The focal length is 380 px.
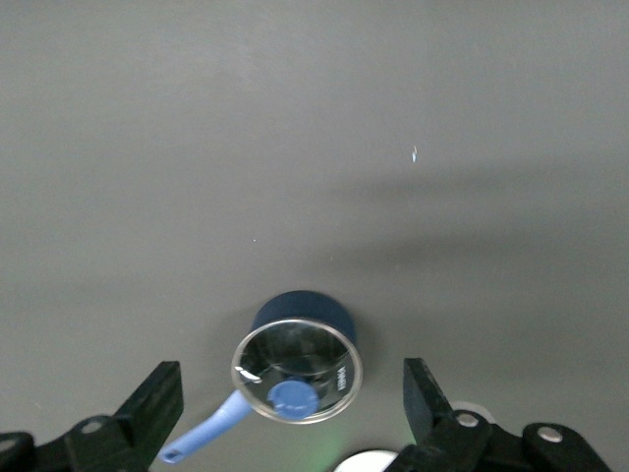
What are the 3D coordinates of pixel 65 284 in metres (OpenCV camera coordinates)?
(-0.381, 0.067, 0.569)

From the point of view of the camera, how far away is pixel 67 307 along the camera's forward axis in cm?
58.4

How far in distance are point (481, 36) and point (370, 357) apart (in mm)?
453

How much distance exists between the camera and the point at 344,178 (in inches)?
19.32

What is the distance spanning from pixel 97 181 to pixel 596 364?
769 mm

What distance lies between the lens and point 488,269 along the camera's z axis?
526mm

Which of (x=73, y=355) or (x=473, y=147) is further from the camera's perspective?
(x=73, y=355)

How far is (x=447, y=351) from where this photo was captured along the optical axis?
577 mm

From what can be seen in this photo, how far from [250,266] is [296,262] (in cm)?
6.7

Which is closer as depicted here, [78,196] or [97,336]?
[78,196]

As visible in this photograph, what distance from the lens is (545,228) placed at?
500 mm

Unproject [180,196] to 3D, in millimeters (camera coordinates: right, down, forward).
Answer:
(-184, -59, 510)

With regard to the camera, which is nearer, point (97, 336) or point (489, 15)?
point (489, 15)

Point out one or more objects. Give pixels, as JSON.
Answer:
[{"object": "blue saucepan", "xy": [298, 357]}]

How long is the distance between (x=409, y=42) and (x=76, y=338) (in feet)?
2.122

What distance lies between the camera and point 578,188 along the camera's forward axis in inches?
18.88

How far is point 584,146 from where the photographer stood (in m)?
0.461

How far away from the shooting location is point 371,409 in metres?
0.627
